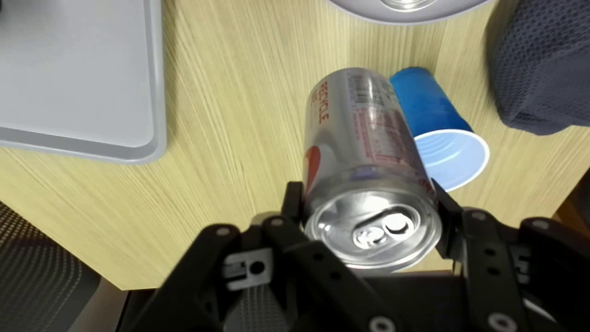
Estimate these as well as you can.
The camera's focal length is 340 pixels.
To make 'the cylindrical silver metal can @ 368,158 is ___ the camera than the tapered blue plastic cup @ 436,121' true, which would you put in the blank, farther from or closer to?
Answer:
closer to
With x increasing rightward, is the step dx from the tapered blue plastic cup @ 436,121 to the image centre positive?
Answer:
no
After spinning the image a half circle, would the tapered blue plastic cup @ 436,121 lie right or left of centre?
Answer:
left
